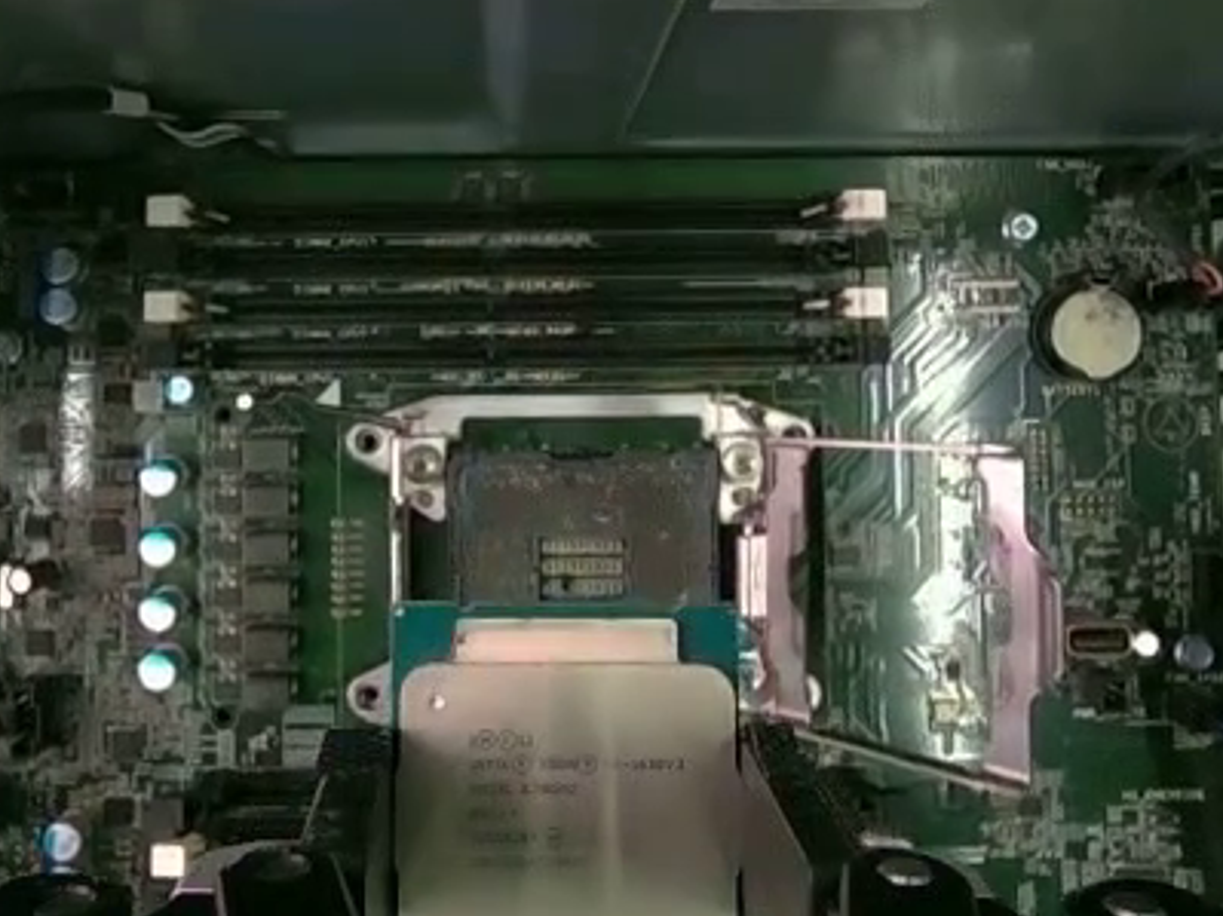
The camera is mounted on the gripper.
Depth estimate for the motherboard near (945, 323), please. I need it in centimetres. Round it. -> 27
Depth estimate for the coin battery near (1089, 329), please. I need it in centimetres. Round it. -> 26
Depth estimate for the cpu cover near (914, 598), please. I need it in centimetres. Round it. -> 27
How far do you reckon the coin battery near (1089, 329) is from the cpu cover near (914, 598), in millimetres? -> 70
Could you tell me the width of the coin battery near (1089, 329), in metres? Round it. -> 0.02
